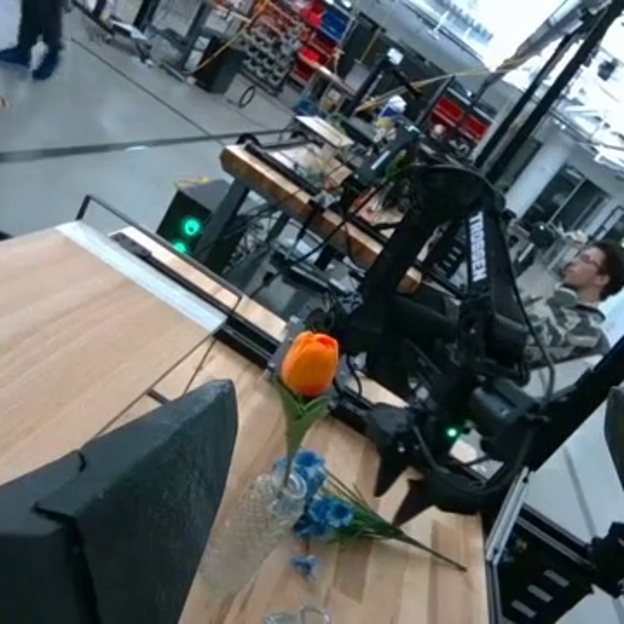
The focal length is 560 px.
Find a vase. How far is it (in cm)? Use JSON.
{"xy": [259, 526], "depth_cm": 50.7}
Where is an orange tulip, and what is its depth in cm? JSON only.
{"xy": [309, 371], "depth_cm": 38.4}
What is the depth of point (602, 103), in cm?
457.3
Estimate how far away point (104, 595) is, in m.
0.065
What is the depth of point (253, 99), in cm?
519.7
